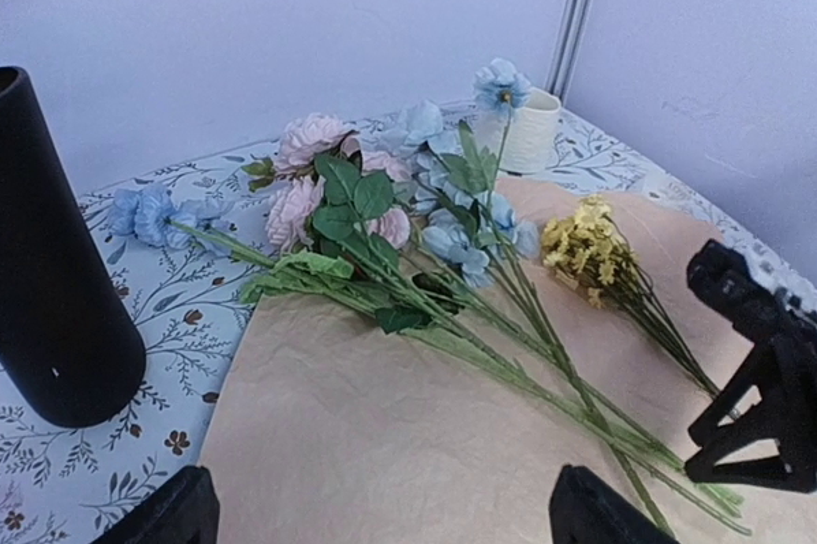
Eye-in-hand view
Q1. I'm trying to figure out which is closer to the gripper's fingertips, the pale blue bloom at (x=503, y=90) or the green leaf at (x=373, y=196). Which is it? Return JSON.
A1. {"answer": "green leaf"}

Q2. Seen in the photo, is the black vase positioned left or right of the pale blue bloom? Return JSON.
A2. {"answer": "left"}

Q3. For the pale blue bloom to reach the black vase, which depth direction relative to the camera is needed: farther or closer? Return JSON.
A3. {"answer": "closer"}

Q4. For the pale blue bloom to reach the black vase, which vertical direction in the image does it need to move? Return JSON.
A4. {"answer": "down"}

